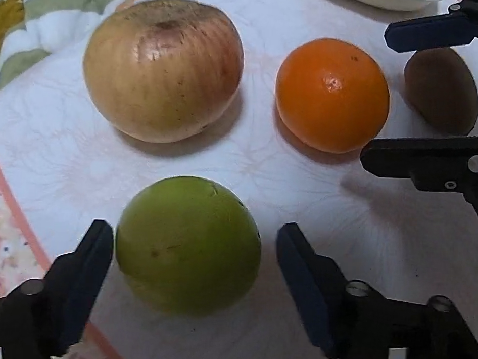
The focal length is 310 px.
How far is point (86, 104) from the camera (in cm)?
17.3
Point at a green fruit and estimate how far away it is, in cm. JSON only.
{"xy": [188, 242], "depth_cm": 8.9}
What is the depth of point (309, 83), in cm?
12.6
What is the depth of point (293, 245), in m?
0.09
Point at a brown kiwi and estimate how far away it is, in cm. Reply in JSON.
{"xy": [441, 87], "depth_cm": 14.1}
